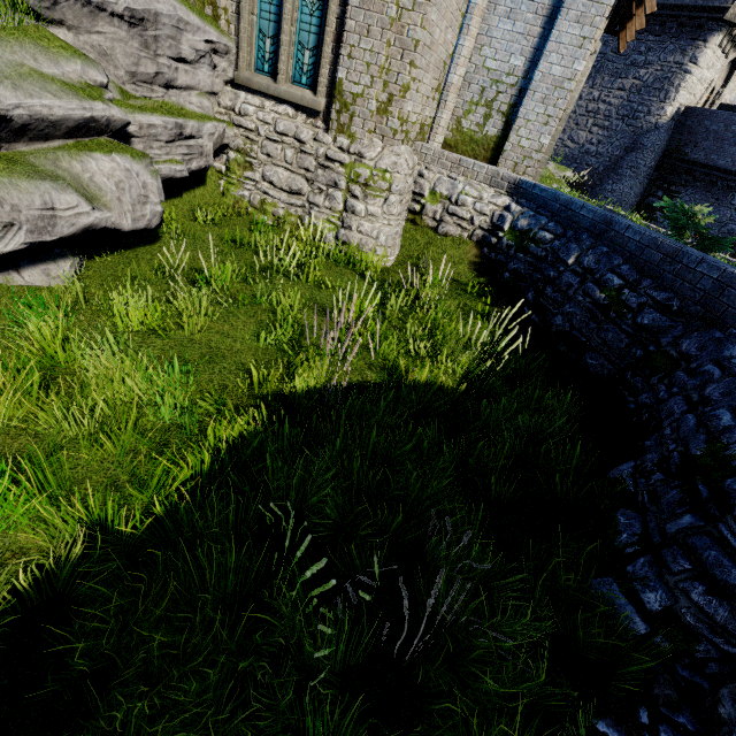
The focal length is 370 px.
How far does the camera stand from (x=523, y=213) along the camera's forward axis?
8109 mm

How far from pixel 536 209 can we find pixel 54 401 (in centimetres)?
891

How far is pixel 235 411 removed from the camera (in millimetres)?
4312

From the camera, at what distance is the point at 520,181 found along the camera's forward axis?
27.8 feet

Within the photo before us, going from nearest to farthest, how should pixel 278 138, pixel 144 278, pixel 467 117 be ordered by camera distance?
pixel 144 278 < pixel 278 138 < pixel 467 117

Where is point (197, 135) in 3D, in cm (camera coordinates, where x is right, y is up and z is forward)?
(-355, 484, 765)

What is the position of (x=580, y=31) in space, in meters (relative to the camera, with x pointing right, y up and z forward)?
(4.72, 7.48, 8.19)

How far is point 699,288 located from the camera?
5.27 m

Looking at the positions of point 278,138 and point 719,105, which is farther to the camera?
point 719,105

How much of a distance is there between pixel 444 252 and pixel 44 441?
327 inches

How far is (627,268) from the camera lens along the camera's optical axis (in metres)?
6.17

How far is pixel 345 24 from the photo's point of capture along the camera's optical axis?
7250 millimetres

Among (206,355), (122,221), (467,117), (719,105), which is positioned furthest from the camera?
(719,105)

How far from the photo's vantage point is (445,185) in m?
8.95

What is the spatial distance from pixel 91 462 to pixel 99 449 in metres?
0.13

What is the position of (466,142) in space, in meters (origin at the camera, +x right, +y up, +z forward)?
(2.71, 6.22, 10.13)

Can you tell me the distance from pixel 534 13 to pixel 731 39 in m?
23.4

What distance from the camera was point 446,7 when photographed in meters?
7.56

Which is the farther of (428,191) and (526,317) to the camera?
(428,191)

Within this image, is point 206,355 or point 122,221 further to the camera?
point 122,221

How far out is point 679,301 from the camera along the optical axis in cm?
551

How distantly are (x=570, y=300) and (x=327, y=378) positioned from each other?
192 inches

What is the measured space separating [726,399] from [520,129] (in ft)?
27.6
